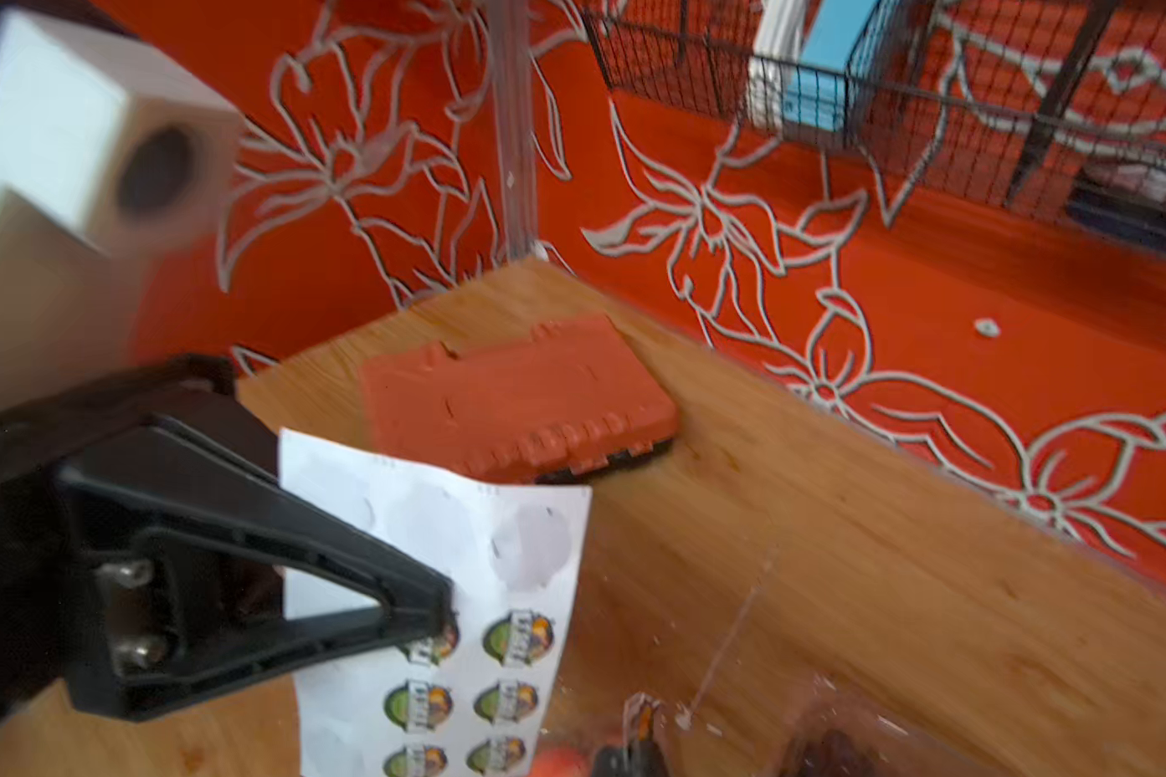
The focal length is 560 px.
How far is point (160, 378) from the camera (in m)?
0.16
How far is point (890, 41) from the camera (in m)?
0.40
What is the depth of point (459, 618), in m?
0.15
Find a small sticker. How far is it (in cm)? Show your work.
Pixel: (421, 702)
Endpoints: (384, 706), (452, 706)
Size in the image = 452 - 384 = 68 px
Physical size ~ 1.9 cm
Depth = focal length * physical size / size in the image = 560 * 1.9 / 68 = 15.6 cm
